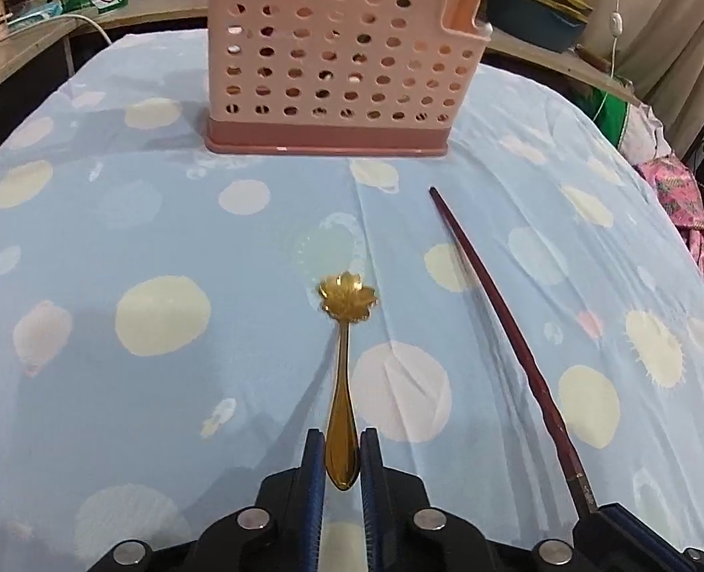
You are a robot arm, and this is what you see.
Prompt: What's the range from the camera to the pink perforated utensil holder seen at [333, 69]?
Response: ~23.2 cm

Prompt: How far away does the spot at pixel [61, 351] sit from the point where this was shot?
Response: ~15.3 cm

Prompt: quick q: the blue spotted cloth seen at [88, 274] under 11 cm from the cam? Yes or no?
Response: no

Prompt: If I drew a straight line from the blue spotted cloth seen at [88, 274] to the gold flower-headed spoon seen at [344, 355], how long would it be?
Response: ~14.0 cm

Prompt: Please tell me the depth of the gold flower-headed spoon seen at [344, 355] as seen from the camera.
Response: ~17.9 cm

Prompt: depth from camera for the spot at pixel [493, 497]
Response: ~14.8 cm

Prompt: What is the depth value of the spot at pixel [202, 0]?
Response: ~54.9 cm

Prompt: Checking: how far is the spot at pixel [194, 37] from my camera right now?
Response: ~42.5 cm

